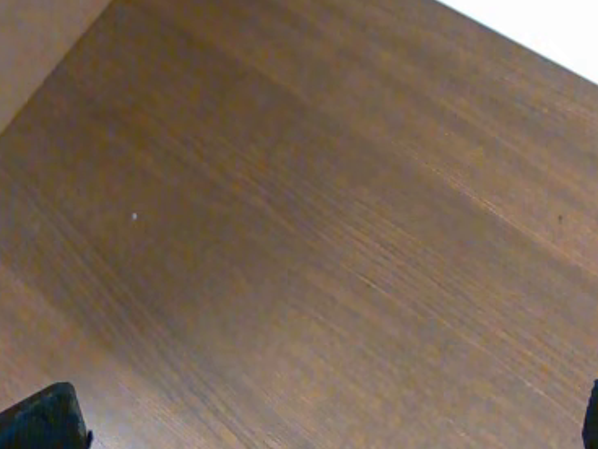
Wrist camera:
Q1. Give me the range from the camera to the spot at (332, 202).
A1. 455 millimeters

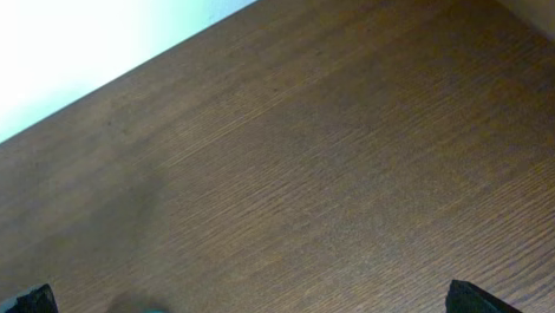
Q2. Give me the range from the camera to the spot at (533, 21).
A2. 432 millimeters

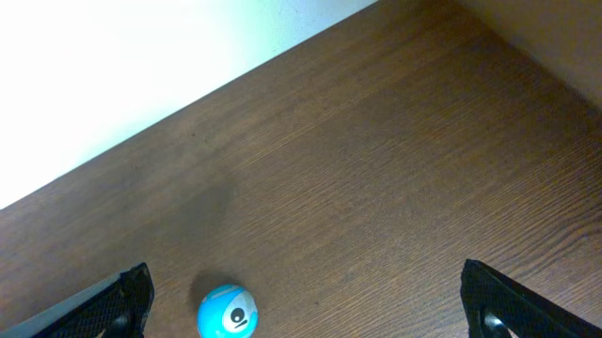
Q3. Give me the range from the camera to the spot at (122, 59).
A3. 367 millimeters

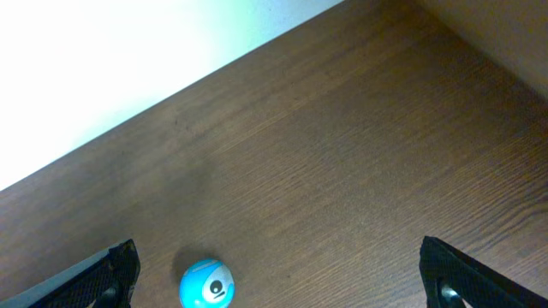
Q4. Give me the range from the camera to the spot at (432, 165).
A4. 347 millimeters

